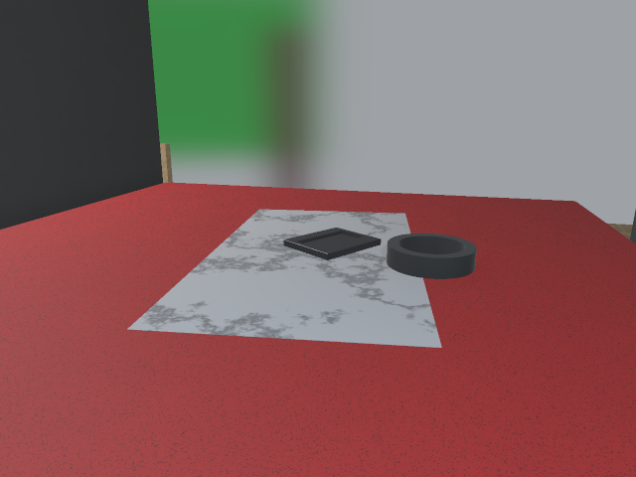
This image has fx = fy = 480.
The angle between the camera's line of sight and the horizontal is 16°.
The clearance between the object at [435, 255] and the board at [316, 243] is 4.0 cm.
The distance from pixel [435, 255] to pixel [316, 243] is 17.3 cm.
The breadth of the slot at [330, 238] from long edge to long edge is 4.2 cm.
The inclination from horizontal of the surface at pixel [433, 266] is 90°.
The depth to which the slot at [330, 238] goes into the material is 0.5 cm.
